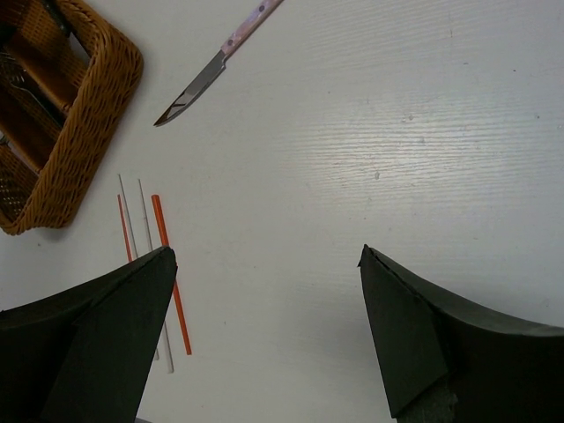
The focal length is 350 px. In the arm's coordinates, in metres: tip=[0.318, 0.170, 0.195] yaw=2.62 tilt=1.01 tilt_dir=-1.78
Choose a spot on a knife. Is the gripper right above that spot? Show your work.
Knife: pixel (212, 70)
Where the gripper would land: (360, 244)
Offset right in the picture ≈ -0.161 m
Offset up in the picture ≈ 0.188 m
Picture right, in the arm's axes = (cos(yaw), sin(yaw)) = (cos(2.62), sin(2.62)) = (-0.867, 0.498)
Picture up, in the arm's axes = (-sin(yaw), cos(yaw)) = (-0.498, -0.867)
Move = offset right × picture right + offset up × picture up = -0.161 × (-0.867, 0.498) + 0.188 × (-0.498, -0.867) = (0.046, -0.243) m
Target = tip + move = (0.318, 0.170) + (0.046, -0.243) = (0.364, -0.073) m
Length of the move = √(0.046² + (-0.243)²) = 0.247 m
Lined up (within 0.02 m)? 0.247 ≥ 0.02, so no
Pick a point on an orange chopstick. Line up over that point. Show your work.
Orange chopstick: pixel (155, 198)
Where the gripper would land: (360, 244)
Offset right in the picture ≈ -0.241 m
Offset up in the picture ≈ 0.048 m
Picture right, in the arm's axes = (cos(yaw), sin(yaw)) = (cos(2.62), sin(2.62)) = (-0.867, 0.498)
Picture up, in the arm's axes = (-sin(yaw), cos(yaw)) = (-0.498, -0.867)
Move = offset right × picture right + offset up × picture up = -0.241 × (-0.867, 0.498) + 0.048 × (-0.498, -0.867) = (0.185, -0.162) m
Target = tip + move = (0.318, 0.170) + (0.185, -0.162) = (0.503, 0.008) m
Length of the move = √(0.185² + (-0.162)²) = 0.246 m
Lined up before moving (within 0.02 m)? 0.246 ≥ 0.02, so no
